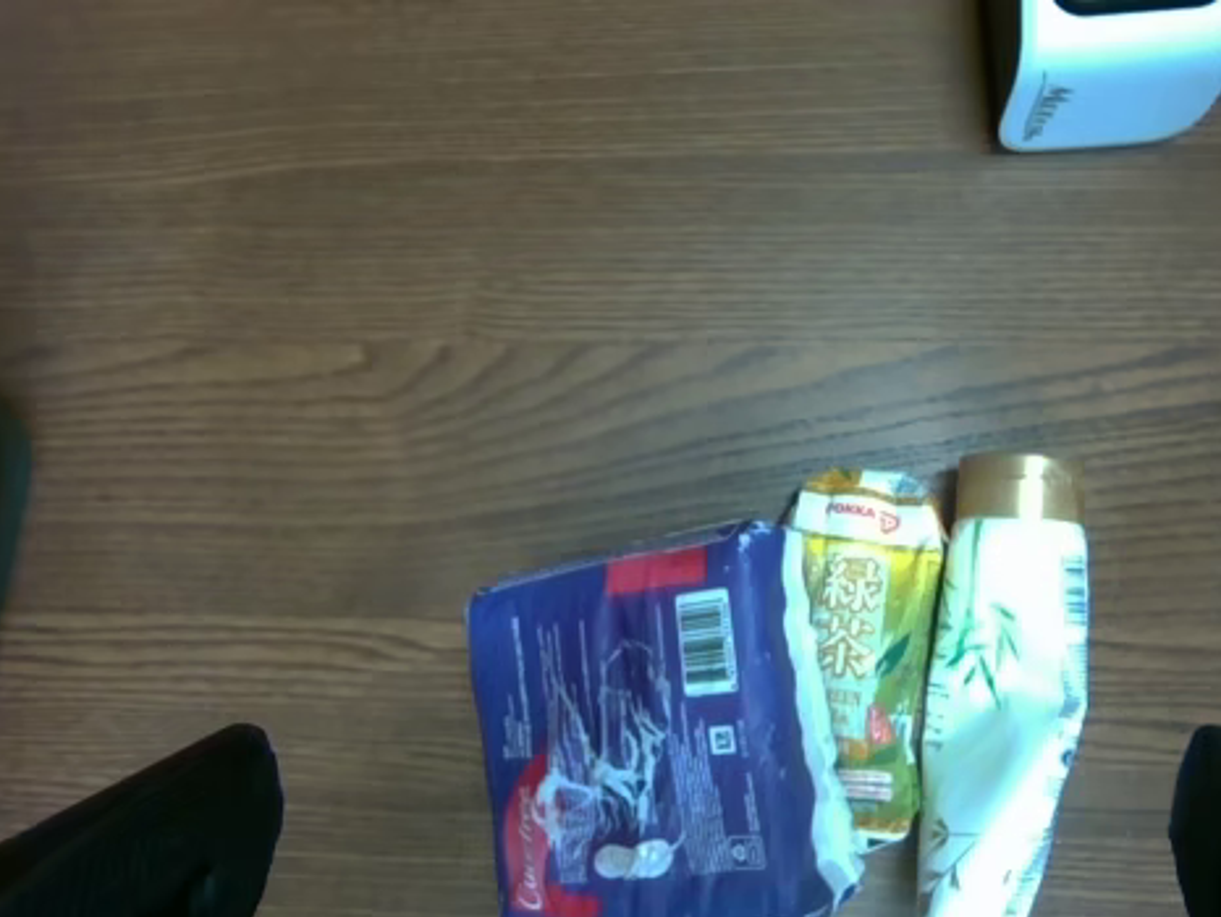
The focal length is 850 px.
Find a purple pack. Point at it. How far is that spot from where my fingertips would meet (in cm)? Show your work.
Where the fingertips would meet: pixel (702, 775), depth ≈ 9.5 cm
Purple pack: pixel (669, 803), depth ≈ 26.9 cm
Ahead = object depth − fingertip depth = 26.9 − 9.5 = 17.4 cm
Right of the fingertips ≈ -1.2 cm
Down from the fingertips ≈ 7.0 cm
Distance = √(ahead² + right² + down²) = √(17.4² + (-1.2)² + 7.0²) = 18.8 cm
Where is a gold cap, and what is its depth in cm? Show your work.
Position in the image: (1012, 486)
Edges: (960, 484), (1080, 489)
Apparent span = √((1080 − 960)² + (489 − 484)²) = 120 px
Real span ≈ 4.4 cm
Depth = focal length × real span / apparent span = 850 × 4.4 / 120 = 31.2 cm
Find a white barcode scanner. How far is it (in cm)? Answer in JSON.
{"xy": [1112, 66], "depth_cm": 33.2}
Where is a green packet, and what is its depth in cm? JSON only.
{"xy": [868, 512], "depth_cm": 32.9}
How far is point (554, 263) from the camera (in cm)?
38.9
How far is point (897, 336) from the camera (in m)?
0.376
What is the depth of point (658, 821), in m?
0.269
